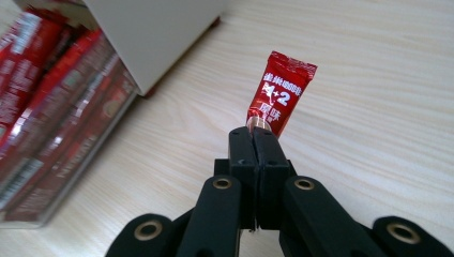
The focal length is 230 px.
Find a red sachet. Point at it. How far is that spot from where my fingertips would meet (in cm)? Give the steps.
Where the fingertips would meet: at (244, 146), depth ≈ 11.2 cm
Red sachet: at (280, 91), depth ≈ 11.8 cm
Ahead = object depth - fingertip depth = 11.8 - 11.2 = 0.6 cm
Right of the fingertips ≈ 1.8 cm
Down from the fingertips ≈ -2.7 cm
Distance = √(ahead² + right² + down²) = √(0.6² + 1.8² + (-2.7)²) = 3.3 cm
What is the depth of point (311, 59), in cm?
23.6
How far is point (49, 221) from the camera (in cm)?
17.7
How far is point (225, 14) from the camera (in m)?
0.30
